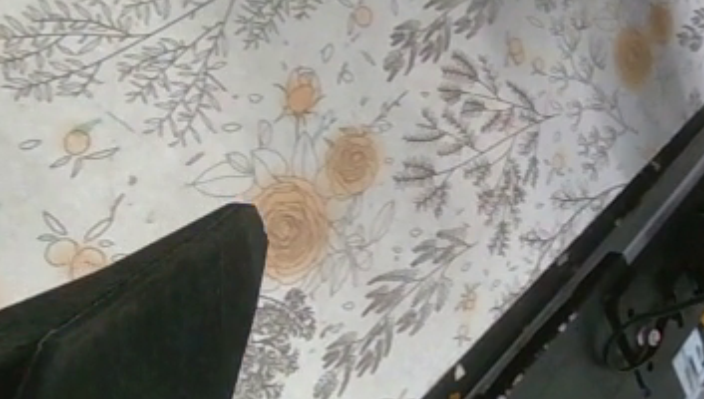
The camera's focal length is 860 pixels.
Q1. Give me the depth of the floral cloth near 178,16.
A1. 13.0 inches, roughly.

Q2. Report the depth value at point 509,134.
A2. 17.2 inches or so.

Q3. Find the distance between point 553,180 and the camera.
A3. It's about 18.1 inches away.

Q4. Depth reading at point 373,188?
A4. Roughly 15.2 inches from the viewpoint.

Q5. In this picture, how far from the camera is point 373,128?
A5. That's 15.2 inches.

